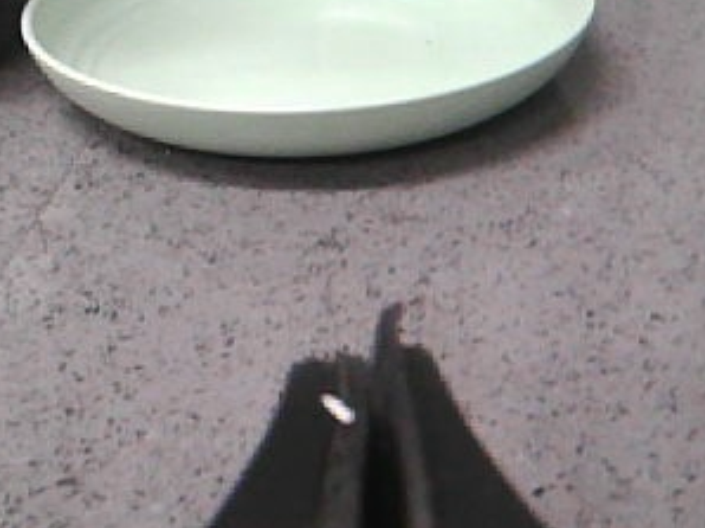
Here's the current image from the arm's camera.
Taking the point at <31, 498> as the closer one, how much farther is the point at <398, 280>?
2.4 inches
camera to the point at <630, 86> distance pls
15.4 inches
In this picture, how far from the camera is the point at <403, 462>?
3.6 inches
